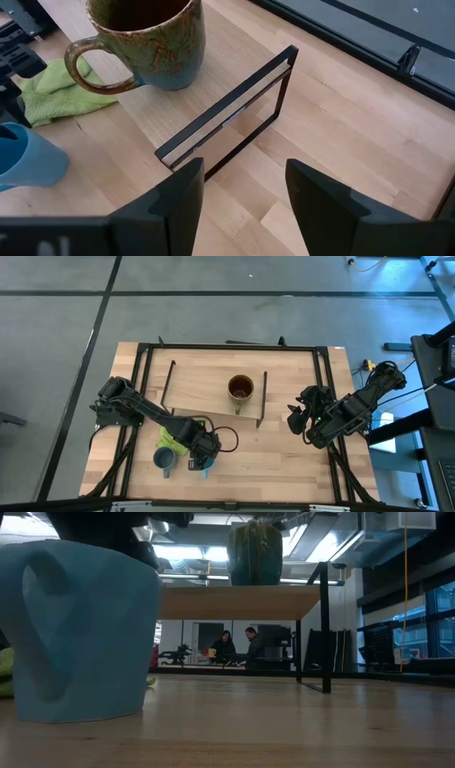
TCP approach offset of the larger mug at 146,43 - 11.0cm
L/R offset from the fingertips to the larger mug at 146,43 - Left: 7.9cm
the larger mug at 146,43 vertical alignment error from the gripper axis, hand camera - Up: 5.5cm
